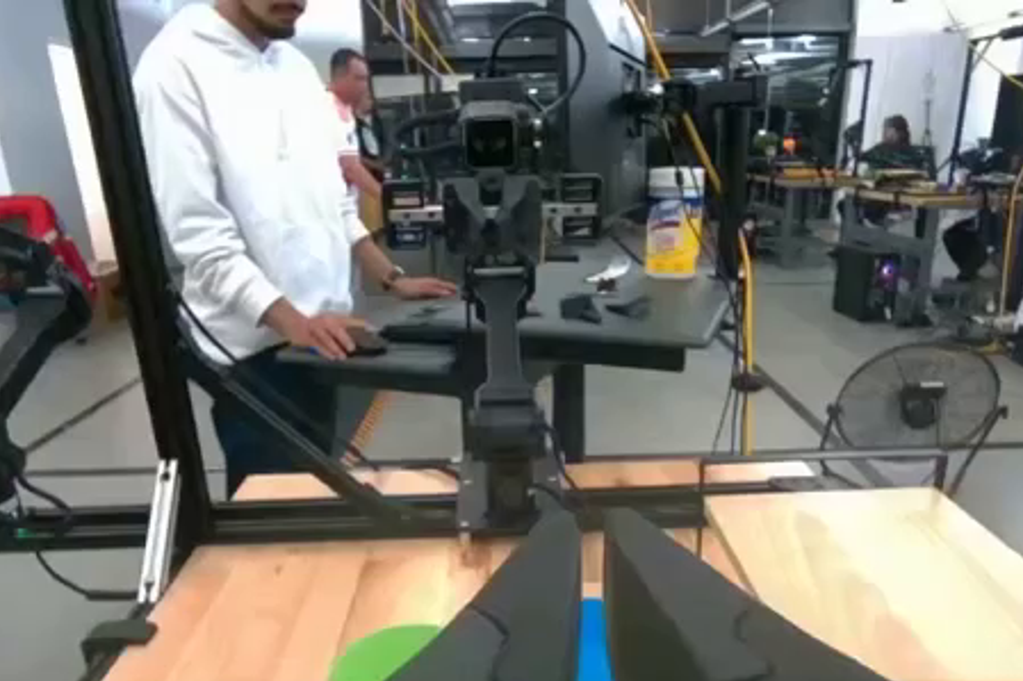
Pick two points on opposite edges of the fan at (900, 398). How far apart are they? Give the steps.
Physical span ~ 52.9 cm
Edge pixels: (848, 379), (989, 432)
Span in the image = sqrt((989 - 848)**2 + (432 - 379)**2) = 151 px
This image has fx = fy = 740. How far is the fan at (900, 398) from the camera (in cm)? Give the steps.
Distance = focal length * physical span / span in the image = 740 * 52.9 / 151 = 259.2 cm
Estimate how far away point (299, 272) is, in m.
1.288
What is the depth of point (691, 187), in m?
1.425
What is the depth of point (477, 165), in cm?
61.8
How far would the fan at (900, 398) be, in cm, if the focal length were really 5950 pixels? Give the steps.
Distance = focal length * physical span / span in the image = 5950 * 52.9 / 151 = 2084.5 cm
